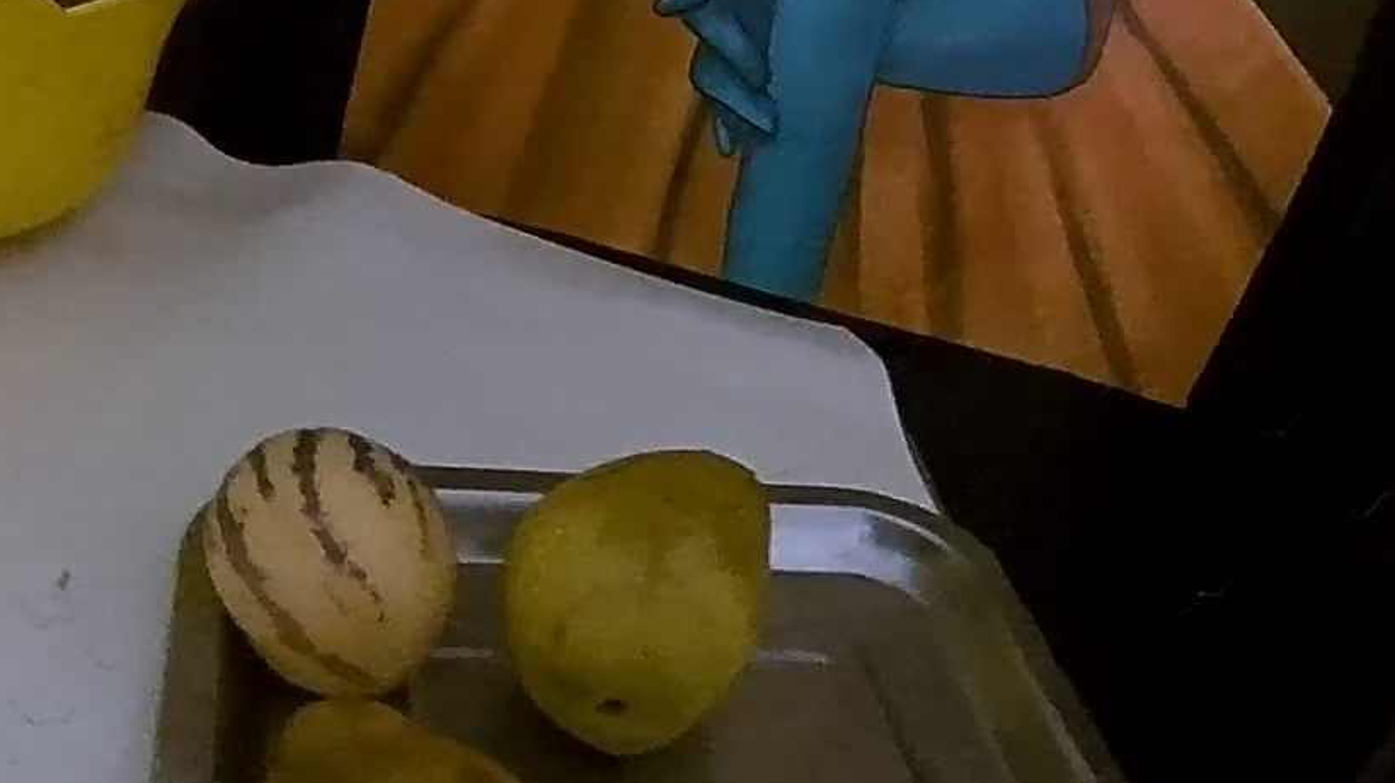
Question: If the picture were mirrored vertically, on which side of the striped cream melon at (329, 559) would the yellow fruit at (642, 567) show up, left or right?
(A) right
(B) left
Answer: (A)

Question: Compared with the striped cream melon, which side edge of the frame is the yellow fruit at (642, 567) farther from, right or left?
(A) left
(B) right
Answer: (A)

